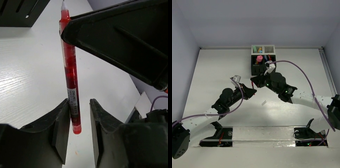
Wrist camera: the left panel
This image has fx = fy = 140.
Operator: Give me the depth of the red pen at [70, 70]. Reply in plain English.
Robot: 4.2 in, roughly.
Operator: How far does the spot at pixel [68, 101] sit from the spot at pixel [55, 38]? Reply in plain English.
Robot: They're about 13.2 in apart.
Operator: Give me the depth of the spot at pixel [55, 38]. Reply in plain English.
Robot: I'd estimate 16.5 in.
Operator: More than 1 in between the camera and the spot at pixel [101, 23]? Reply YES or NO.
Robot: YES
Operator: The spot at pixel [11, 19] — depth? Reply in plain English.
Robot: I'd estimate 11.8 in.
